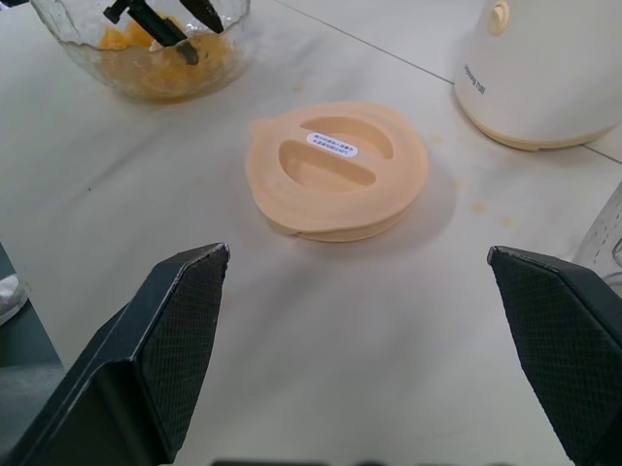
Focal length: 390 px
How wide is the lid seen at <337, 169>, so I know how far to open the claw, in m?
0.122 metres.
